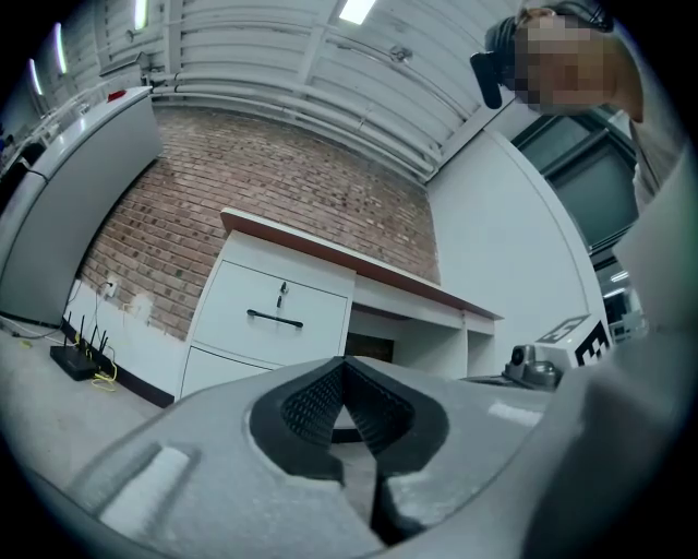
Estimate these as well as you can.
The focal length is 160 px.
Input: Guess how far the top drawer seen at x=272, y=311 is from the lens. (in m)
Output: 0.321 meters
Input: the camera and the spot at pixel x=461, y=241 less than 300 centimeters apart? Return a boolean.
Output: true
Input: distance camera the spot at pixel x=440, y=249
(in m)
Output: 1.561 meters
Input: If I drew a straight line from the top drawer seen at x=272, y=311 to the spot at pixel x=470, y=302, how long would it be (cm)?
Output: 64.7 centimeters
